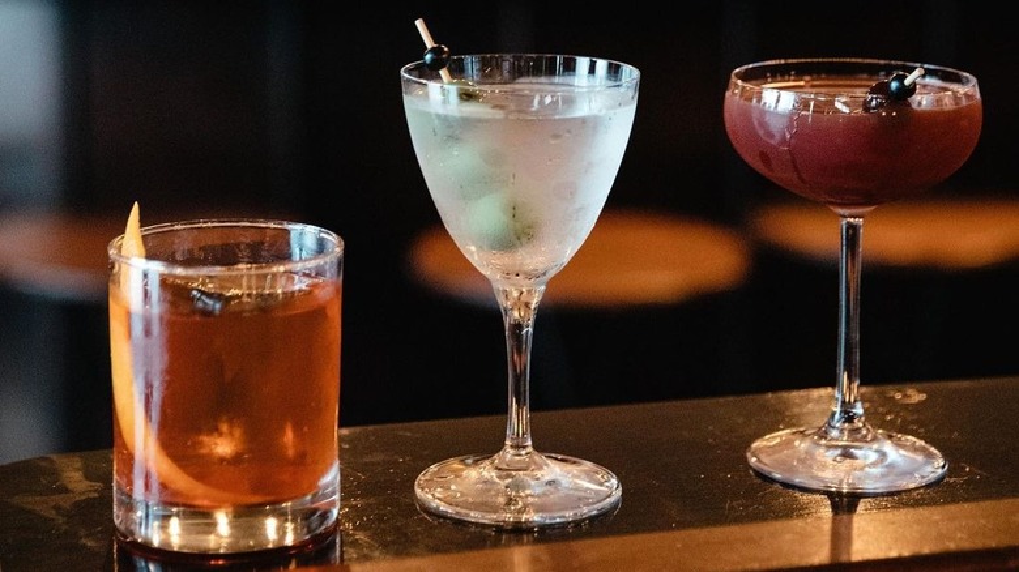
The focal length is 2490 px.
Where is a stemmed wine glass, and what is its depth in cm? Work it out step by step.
Position in the image: (517, 234)
Opposite edges: (517, 528), (521, 54)
Apparent span = √((521 − 517)² + (528 − 54)²) = 474 px
Actual span ≈ 15.6 cm
Distance from the camera = focal length × actual span / apparent span = 2490 × 15.6 / 474 = 81.9 cm
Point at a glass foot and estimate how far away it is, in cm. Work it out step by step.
Position in the image: (516, 490)
Opposite edges: (414, 487), (621, 490)
Apparent span = √((621 − 414)² + (490 − 487)²) = 207 px
Actual span ≈ 6.9 cm
Distance from the camera = focal length × actual span / apparent span = 2490 × 6.9 / 207 = 83.0 cm
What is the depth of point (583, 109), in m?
0.802
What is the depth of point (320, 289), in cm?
77.4
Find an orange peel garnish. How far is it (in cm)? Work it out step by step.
Position in the image: (131, 404)
Opposite edges: (131, 210), (194, 503)
Apparent span = √((194 − 131)² + (503 − 210)²) = 300 px
Actual span ≈ 9.2 cm
Distance from the camera = focal length × actual span / apparent span = 2490 × 9.2 / 300 = 76.4 cm
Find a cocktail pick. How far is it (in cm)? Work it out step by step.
Position in the image: (434, 52)
Opposite edges: (418, 18), (448, 82)
Apparent span = √((448 − 418)² + (82 − 18)²) = 71 px
Actual span ≈ 2.4 cm
Distance from the camera = focal length × actual span / apparent span = 2490 × 2.4 / 71 = 84.2 cm
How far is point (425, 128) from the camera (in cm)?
81.2
